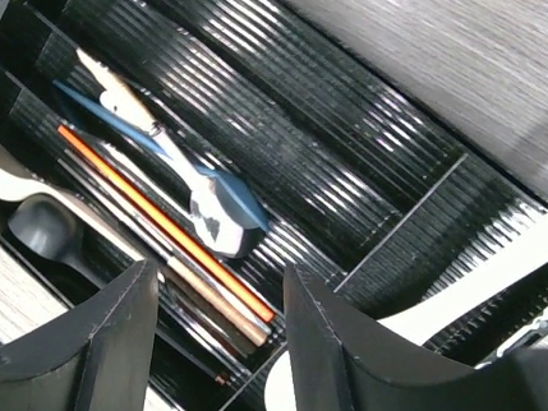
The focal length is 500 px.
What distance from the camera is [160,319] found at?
335 millimetres

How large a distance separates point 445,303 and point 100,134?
228 millimetres

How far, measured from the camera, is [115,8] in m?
0.30

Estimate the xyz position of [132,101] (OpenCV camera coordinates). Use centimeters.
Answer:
(-8.6, -6.3, 29.5)

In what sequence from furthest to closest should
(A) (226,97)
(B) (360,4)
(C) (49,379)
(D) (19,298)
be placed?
(D) (19,298) > (A) (226,97) > (B) (360,4) > (C) (49,379)

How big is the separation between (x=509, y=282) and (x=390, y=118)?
0.332 feet

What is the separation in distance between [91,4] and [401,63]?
0.628 ft

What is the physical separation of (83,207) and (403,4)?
224mm

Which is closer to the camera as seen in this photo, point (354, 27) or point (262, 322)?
point (354, 27)

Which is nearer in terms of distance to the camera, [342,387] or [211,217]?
[342,387]

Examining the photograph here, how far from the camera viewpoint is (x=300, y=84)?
28.5 centimetres

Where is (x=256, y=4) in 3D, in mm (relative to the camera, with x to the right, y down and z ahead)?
(-10, -114, 283)

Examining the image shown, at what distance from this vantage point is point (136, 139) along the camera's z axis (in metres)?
0.30

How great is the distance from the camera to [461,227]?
0.911ft

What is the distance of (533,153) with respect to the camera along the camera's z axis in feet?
0.88

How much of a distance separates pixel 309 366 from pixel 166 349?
0.24 m

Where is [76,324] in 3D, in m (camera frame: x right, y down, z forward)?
(-0.037, 0.022, 0.090)

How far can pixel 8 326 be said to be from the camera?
38.0cm

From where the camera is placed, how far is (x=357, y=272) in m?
0.30

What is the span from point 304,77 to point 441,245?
0.393 feet

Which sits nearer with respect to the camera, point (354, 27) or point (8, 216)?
point (354, 27)

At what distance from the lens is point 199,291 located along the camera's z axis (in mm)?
318

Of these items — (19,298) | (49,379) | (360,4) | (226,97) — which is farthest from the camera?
(19,298)
